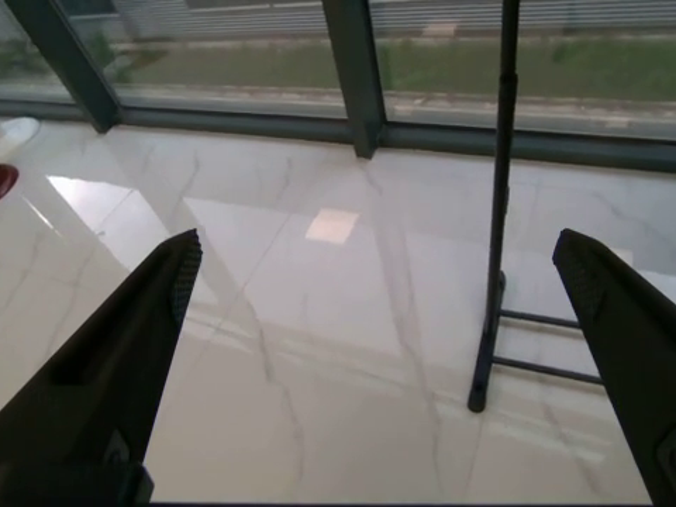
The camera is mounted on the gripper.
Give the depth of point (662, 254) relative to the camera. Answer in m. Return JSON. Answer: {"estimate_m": 1.25}
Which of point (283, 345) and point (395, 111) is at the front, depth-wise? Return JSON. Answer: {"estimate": "point (283, 345)"}
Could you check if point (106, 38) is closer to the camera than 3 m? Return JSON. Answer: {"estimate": true}
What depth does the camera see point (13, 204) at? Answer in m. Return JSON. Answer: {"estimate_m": 2.03}
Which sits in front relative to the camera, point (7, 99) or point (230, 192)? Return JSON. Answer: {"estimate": "point (230, 192)"}
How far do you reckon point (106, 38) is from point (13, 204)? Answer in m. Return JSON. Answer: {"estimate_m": 0.85}
